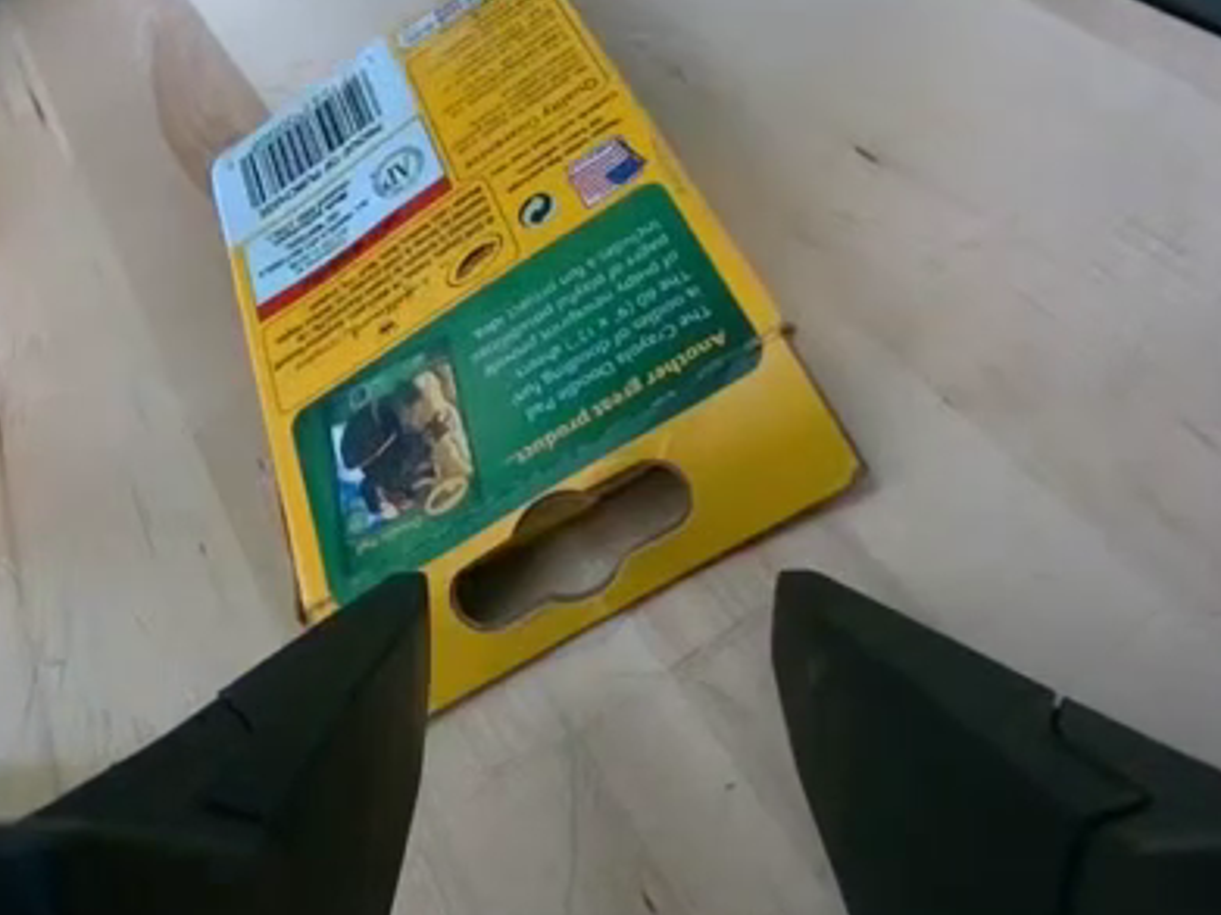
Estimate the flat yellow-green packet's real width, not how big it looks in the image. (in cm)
7.2
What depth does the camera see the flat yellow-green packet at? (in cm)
14.1
